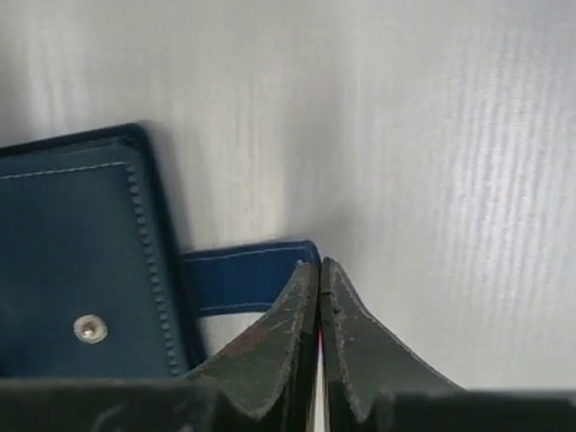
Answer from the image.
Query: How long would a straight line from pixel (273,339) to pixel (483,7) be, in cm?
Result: 11.0 cm.
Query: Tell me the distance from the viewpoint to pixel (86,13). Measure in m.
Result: 0.164 m.
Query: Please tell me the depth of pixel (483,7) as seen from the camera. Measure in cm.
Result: 15.0 cm.
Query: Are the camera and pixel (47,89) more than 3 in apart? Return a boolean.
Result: True
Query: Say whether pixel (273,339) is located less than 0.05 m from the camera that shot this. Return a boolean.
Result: False
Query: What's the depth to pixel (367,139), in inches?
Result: 6.5 in.
